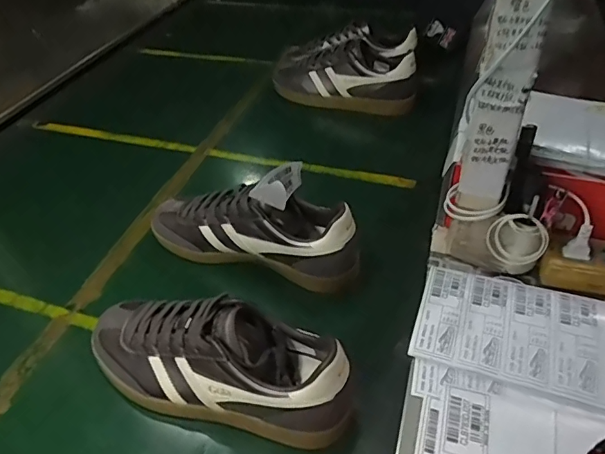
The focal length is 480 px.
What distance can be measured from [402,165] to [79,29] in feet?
3.364

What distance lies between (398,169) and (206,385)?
61.9 centimetres

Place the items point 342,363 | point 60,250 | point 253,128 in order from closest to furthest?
point 342,363, point 60,250, point 253,128

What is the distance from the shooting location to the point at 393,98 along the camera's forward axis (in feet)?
2.746

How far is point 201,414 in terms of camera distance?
0.443 m

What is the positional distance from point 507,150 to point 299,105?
511 mm

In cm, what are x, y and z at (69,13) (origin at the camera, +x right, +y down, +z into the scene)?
(-66.8, -61.2, 138.5)

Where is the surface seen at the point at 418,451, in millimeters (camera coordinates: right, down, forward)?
(94, 182, 391)

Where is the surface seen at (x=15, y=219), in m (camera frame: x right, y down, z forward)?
(-0.476, -0.012, 0.800)

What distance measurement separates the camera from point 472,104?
440mm

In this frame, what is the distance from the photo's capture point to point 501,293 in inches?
19.18

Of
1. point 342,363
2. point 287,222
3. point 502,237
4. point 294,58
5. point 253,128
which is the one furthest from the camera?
point 294,58

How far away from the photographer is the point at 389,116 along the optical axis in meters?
0.858

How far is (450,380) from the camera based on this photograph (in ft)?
1.431

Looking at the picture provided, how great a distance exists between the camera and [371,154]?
918 millimetres

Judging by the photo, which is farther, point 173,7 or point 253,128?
point 173,7

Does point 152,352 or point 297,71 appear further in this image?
point 297,71

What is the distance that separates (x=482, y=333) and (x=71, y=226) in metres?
0.642

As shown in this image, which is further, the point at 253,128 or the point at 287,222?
the point at 253,128

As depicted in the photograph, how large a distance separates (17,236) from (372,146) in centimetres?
64.4

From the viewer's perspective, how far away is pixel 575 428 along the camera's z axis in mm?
403

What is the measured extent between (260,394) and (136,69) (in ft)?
2.451

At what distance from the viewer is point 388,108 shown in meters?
0.850
